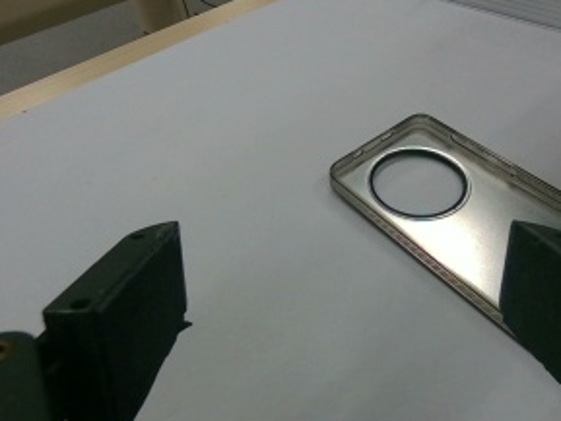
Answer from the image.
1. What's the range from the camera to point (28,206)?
about 0.265 metres
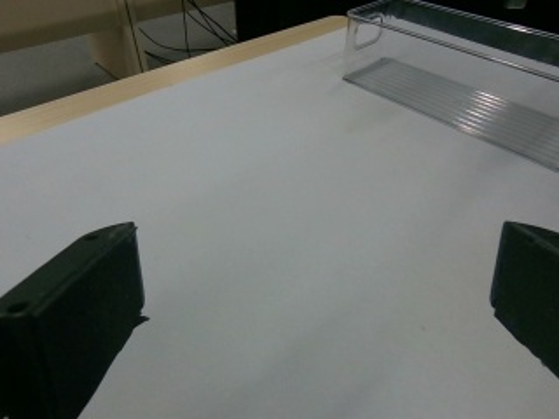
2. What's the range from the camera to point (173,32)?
about 2.053 metres
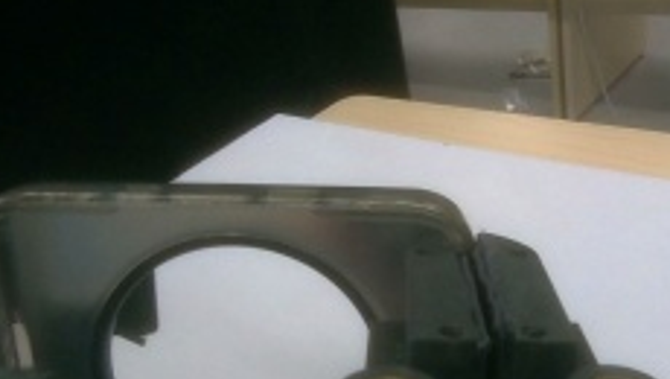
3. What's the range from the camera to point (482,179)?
about 0.441 metres
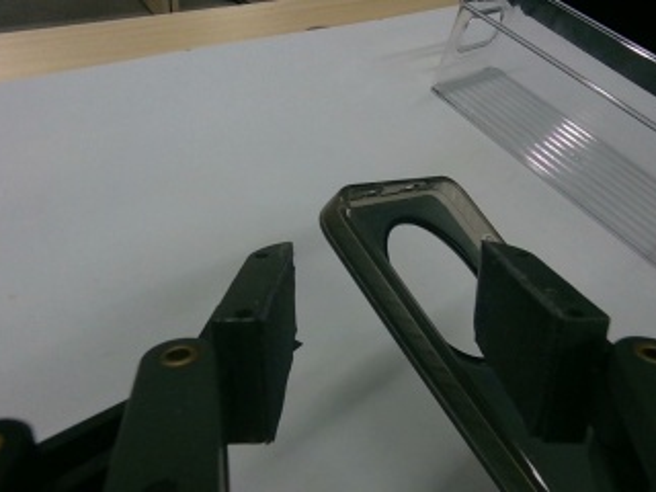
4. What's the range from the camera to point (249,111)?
about 0.312 metres
